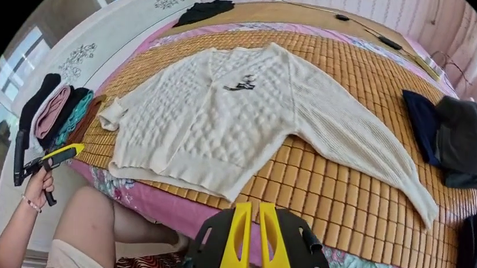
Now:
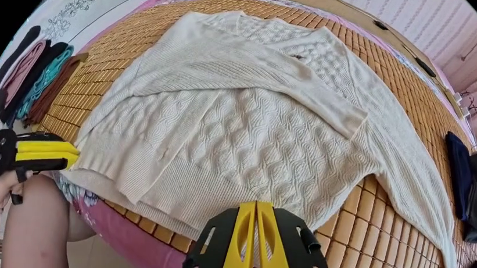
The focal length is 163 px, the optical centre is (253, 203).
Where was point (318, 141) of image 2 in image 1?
[256, 125]
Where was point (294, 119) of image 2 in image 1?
[241, 117]
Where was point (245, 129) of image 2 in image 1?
[212, 129]
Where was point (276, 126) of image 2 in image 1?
[230, 123]
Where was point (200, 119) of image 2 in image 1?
[189, 128]
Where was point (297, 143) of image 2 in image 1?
[242, 130]
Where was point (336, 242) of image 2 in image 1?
[271, 180]
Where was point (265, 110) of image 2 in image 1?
[223, 116]
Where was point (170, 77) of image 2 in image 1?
[171, 108]
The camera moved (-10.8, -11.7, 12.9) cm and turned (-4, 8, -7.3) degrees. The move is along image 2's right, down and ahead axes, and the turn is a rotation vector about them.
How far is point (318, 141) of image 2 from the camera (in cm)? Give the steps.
Same point in image 1: (256, 125)
Lens distortion: too large to triangulate
Depth by eye ≈ 20.6 cm
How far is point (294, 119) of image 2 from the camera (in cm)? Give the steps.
Same point in image 1: (241, 117)
Lens distortion: too large to triangulate
Depth by eye ≈ 21.2 cm
